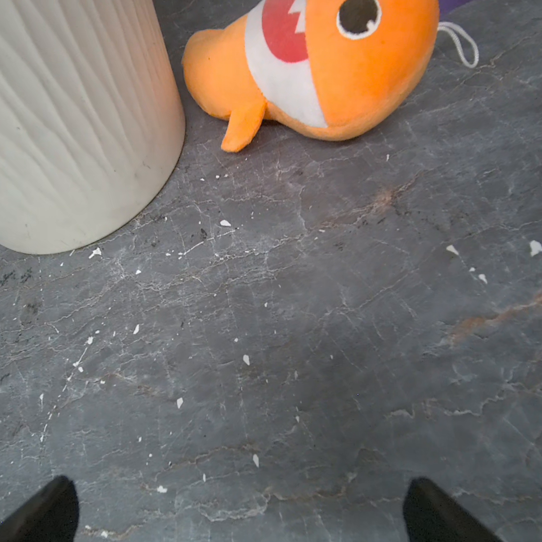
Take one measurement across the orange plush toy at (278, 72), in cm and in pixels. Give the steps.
True size ≈ 18.6 cm
Edge pixels: (186, 82), (430, 56)
Size in the image = √((430 - 186)² + (82 - 56)²) = 245 px
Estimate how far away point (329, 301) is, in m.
0.23
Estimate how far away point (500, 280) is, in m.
0.21
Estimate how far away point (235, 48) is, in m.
0.24
